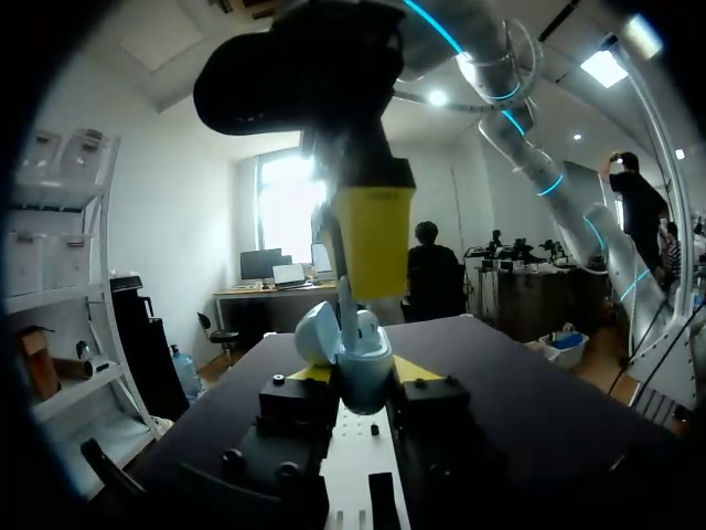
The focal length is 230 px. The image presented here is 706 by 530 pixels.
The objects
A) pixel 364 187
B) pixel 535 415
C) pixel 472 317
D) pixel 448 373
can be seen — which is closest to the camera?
pixel 364 187

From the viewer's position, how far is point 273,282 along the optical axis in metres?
2.56

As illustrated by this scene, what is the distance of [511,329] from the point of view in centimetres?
170.3

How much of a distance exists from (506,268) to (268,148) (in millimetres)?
3077

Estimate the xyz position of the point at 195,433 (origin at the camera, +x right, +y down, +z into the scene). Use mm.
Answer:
(-248, 242, 209)

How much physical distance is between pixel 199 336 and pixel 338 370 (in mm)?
2485

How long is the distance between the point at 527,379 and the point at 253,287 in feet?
8.25

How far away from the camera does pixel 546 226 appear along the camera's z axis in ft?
7.34

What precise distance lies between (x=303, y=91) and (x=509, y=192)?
118.41 inches

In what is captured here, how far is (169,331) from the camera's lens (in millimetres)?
1450

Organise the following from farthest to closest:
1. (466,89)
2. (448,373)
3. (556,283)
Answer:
(466,89) → (556,283) → (448,373)

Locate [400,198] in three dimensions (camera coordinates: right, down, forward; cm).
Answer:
(1.2, -2.3, 7.2)

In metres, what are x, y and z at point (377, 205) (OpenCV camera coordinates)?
(0.005, -0.020, 0.071)

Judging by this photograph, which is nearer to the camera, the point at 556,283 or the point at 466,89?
the point at 556,283

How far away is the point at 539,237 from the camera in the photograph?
2277mm

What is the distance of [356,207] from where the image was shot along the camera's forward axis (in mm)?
70

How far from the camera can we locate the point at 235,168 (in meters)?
2.67

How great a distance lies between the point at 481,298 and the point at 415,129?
2.18 metres

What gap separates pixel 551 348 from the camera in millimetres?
1047

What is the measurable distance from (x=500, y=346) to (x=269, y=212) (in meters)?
3.03

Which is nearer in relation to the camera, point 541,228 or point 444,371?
point 444,371

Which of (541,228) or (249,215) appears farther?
(249,215)

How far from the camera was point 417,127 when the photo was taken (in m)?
2.43
